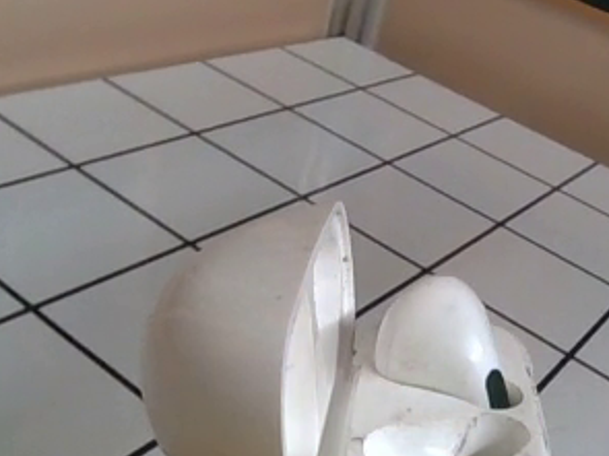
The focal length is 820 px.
Q: How far would I have to move to get from the seated earbud located at (436, 333) to the lid located at (252, 327) in a straight line, in millimeters?
A: approximately 25 mm
Q: What would you say the width of the seated earbud is, in millimeters?
A: approximately 13 mm
Q: Which of the two, the charging case or the seated earbud, is further from the camera?
A: the seated earbud
